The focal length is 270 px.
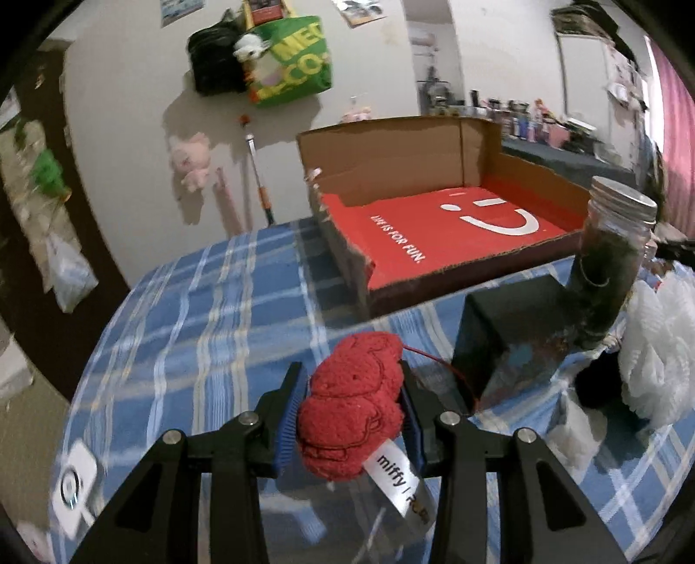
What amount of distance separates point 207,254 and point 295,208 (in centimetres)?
91.7

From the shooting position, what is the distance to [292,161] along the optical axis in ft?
3.53

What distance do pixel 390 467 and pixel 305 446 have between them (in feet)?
0.10

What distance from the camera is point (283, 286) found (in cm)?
26.9

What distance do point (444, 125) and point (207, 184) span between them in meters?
1.07

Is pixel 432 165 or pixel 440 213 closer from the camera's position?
pixel 440 213

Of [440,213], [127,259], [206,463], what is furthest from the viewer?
[127,259]

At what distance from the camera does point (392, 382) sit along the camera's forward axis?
98 millimetres

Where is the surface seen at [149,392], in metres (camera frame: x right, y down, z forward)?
(-0.177, 0.081, 0.178)

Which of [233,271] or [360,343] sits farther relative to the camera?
[233,271]

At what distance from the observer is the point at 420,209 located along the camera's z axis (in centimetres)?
37.4

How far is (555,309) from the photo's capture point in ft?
0.36

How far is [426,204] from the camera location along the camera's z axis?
38.6cm

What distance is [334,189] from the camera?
15.32 inches

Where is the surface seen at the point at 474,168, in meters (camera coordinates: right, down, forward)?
(0.240, -0.252, 0.419)

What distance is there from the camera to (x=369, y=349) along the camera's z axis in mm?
112

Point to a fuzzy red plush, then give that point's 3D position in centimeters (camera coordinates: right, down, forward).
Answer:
(353, 400), at (0.2, 3.4, 8.7)
